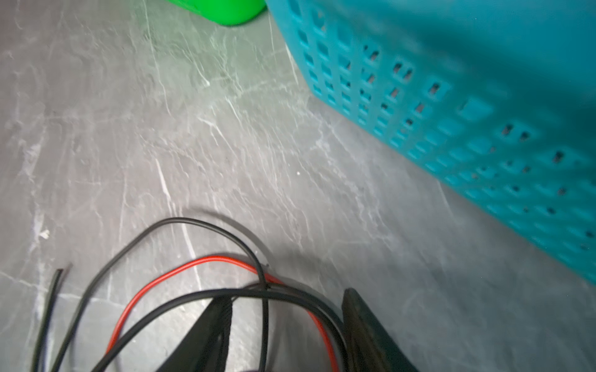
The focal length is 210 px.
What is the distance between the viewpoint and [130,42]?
0.620ft

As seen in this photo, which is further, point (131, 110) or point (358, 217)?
point (131, 110)

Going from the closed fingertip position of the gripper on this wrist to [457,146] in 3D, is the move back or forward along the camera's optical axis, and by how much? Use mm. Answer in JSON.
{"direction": "back", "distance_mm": 18}

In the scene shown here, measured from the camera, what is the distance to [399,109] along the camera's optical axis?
0.084m

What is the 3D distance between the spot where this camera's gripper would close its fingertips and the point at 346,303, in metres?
0.024

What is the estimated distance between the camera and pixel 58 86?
0.611 ft

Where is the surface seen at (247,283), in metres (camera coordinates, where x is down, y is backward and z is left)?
(0.055, -0.122, 0.026)

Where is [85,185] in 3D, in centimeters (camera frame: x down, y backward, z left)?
(0.2, -15.5, 15.3)

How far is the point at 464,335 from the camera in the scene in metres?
0.103

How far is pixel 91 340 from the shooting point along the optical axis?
0.411 feet

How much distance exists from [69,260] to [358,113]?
0.677 ft

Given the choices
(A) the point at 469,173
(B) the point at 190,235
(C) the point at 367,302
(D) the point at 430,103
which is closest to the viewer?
(D) the point at 430,103

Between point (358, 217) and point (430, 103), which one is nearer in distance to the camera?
point (430, 103)

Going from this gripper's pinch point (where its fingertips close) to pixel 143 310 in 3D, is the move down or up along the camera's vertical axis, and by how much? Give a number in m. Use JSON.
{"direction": "down", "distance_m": 0.021}

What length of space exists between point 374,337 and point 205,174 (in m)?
0.127

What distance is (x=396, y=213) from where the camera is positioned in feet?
0.399

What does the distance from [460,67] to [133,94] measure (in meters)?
0.215

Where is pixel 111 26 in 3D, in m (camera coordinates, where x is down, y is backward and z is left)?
(-0.139, -0.199, 0.172)

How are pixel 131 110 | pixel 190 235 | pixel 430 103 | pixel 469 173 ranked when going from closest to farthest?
pixel 430 103 < pixel 469 173 < pixel 190 235 < pixel 131 110

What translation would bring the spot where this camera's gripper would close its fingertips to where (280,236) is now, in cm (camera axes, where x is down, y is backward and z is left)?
(-2.0, -3.2, 0.8)

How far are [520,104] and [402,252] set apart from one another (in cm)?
8.8

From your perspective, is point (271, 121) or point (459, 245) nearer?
point (459, 245)

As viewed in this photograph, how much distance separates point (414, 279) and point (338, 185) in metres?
0.063

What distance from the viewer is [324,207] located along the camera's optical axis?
12.8 centimetres

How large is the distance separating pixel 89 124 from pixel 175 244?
0.416ft

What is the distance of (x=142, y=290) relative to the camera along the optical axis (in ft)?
0.419

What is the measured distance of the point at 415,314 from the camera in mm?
108
